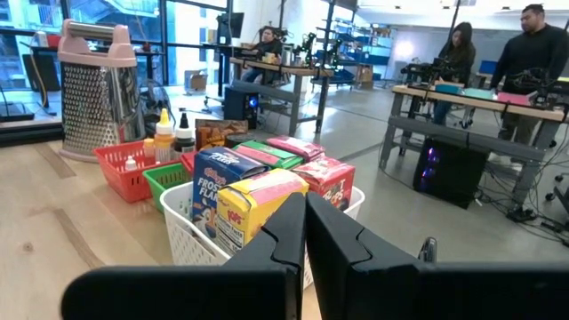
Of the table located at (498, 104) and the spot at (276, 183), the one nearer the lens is the spot at (276, 183).
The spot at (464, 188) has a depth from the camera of 188 cm.
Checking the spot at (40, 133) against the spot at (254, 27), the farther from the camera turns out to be the spot at (254, 27).
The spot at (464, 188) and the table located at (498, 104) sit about 66 cm from each other.
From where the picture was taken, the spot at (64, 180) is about 46 cm away.
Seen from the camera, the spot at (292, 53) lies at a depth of 254 cm.
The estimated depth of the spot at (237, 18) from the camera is 314 cm.
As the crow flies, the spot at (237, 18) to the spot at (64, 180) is 313 cm.
